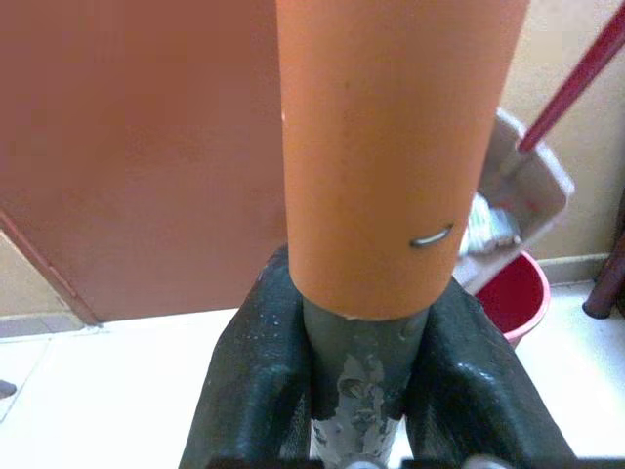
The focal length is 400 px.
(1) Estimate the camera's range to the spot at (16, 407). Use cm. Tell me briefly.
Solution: The camera is 91.2 centimetres from the spot at (16, 407).
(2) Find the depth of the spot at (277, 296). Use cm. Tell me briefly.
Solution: About 6.8 centimetres.
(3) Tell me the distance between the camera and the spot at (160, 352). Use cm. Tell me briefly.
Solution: The spot at (160, 352) sits about 97.3 centimetres away.
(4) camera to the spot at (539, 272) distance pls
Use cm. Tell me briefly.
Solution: Its depth is about 66.4 centimetres.
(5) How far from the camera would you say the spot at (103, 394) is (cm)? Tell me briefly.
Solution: About 91.0 centimetres.
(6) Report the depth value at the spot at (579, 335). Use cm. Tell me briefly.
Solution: 87.7 centimetres or so.
